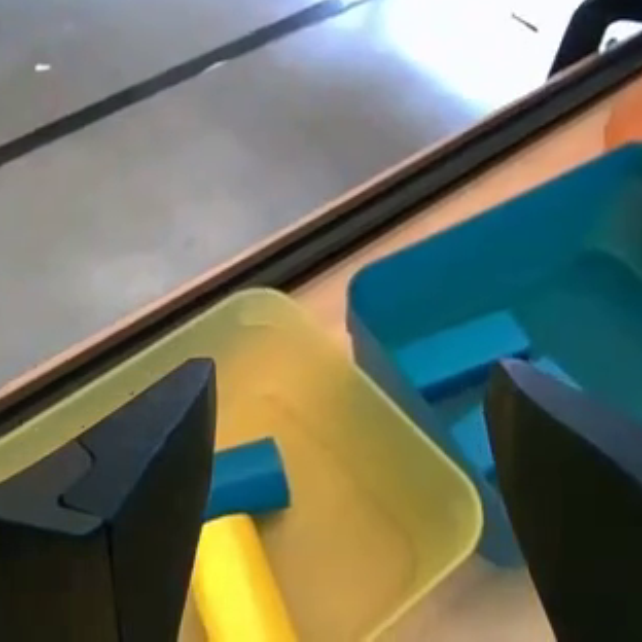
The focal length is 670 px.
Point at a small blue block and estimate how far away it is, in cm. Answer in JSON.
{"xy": [250, 480], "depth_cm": 25.6}
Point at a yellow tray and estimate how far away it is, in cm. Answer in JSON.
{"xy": [377, 529], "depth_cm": 27.4}
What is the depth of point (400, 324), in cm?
31.0
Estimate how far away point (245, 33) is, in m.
1.98
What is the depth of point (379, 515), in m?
0.28
